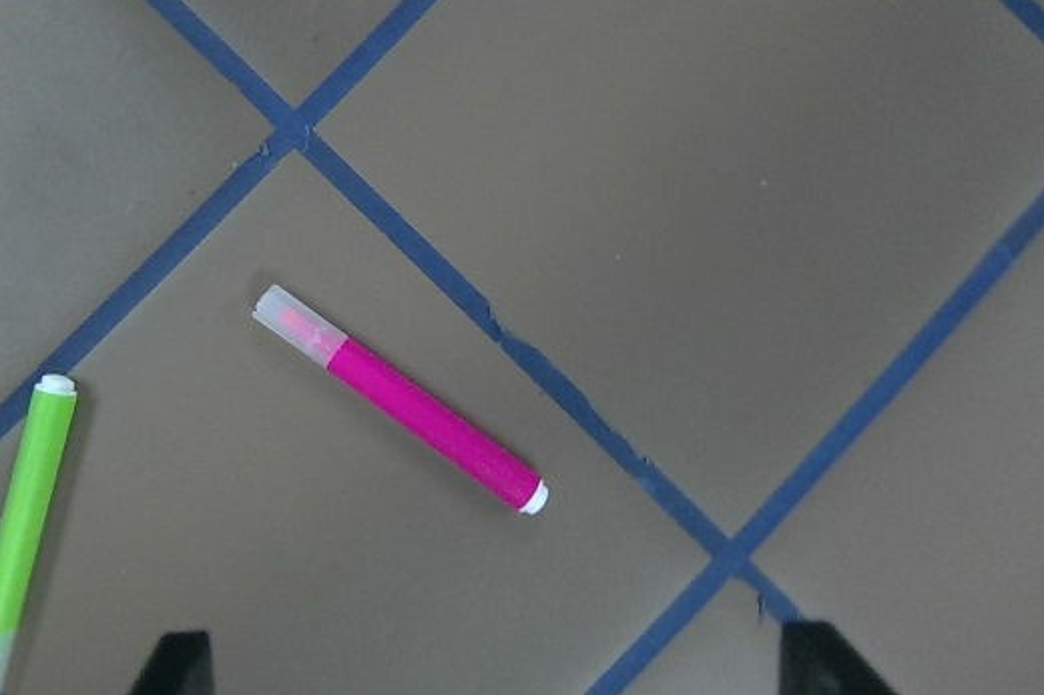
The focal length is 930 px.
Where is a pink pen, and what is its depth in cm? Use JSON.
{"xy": [282, 312], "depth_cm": 36.1}
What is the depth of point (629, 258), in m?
0.368
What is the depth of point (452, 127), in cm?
36.8
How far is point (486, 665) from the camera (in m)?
0.363
